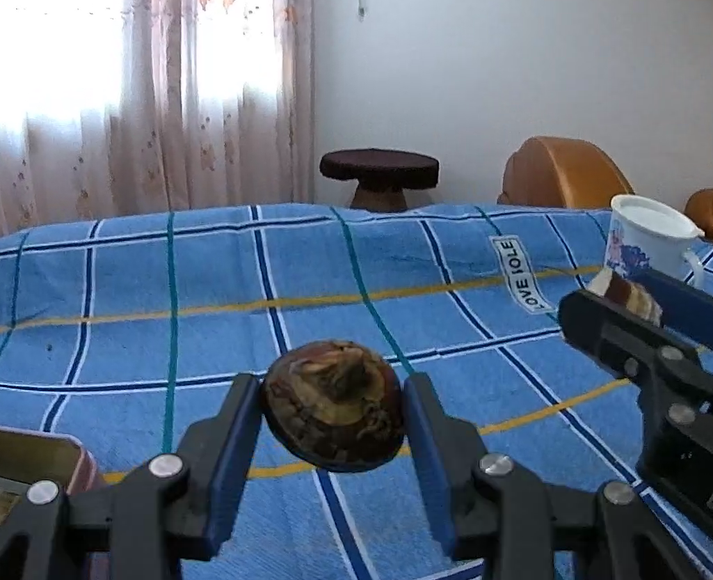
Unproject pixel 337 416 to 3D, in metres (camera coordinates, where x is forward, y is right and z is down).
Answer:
(0.105, -0.005, 0.032)

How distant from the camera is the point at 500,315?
0.349 metres

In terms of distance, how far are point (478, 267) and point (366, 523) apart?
267mm

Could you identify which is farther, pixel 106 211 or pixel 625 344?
pixel 106 211

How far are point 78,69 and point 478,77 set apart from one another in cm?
203.0

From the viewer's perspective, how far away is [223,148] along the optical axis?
1638 millimetres

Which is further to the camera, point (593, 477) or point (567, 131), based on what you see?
point (567, 131)

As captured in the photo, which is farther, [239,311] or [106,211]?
[106,211]

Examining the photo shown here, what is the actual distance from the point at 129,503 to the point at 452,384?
0.751 feet

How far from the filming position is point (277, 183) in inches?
84.66

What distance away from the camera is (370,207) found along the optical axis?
2082 millimetres

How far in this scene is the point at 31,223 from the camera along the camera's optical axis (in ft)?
2.860

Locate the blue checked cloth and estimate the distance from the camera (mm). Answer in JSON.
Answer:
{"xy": [135, 289], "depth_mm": 319}

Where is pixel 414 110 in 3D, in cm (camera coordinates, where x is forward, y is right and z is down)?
(232.0, 34.8, -104.5)

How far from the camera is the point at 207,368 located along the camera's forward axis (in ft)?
0.880

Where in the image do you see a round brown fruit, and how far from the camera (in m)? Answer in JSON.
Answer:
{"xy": [334, 405], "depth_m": 0.106}

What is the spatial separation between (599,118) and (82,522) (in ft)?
8.773

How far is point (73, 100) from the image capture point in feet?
2.988

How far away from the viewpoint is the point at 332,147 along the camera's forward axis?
2509 millimetres
